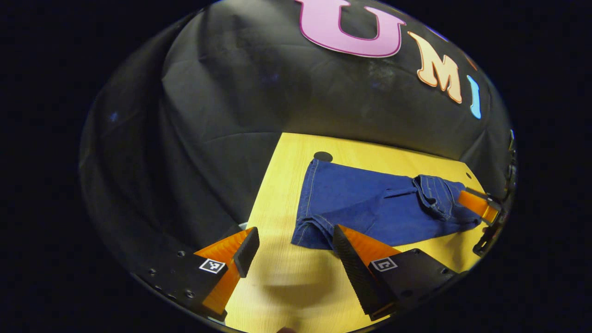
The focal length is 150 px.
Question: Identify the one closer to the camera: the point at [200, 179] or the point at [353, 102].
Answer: the point at [353, 102]

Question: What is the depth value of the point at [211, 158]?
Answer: 0.490 m

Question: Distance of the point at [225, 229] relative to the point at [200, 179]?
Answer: 0.371 m

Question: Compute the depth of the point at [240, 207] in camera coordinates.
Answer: 0.701 m

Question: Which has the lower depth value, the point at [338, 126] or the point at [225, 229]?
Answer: the point at [338, 126]

